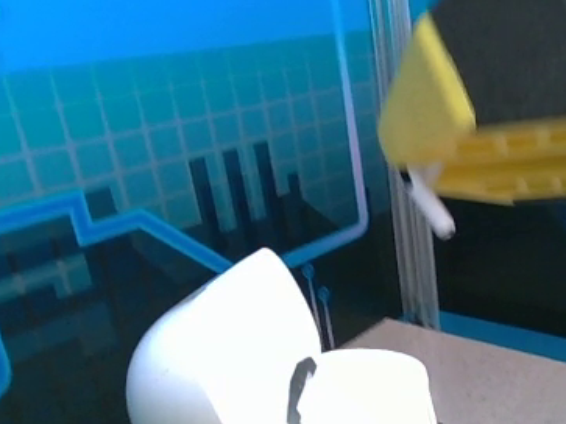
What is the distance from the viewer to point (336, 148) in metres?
0.781

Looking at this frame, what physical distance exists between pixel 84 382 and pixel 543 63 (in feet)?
1.811

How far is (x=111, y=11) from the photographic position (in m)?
0.588

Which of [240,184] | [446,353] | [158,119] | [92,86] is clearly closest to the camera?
[92,86]

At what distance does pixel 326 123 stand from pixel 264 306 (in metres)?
0.698

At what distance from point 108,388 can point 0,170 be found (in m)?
0.227

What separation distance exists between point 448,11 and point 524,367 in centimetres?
62.8

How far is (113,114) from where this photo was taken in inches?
23.39

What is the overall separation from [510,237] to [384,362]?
0.723 meters

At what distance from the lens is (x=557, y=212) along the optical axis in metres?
0.706

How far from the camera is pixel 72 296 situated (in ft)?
1.896

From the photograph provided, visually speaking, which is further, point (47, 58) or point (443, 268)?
point (443, 268)

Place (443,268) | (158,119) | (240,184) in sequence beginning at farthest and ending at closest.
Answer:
(443,268), (240,184), (158,119)

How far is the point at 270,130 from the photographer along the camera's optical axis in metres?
0.714

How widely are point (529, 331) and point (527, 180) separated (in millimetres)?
676

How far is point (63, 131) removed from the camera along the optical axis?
566mm

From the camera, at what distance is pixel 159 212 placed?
63.0 centimetres

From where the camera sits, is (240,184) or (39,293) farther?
(240,184)

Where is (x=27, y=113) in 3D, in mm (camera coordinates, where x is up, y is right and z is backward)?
(83, -215, -545)

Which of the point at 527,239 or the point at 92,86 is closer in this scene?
the point at 92,86

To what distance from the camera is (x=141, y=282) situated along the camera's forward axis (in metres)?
0.622

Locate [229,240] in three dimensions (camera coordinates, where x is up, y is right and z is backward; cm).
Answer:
(-3.3, -5.7, -68.8)

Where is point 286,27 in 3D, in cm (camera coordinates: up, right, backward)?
(21.3, 0.5, -71.8)
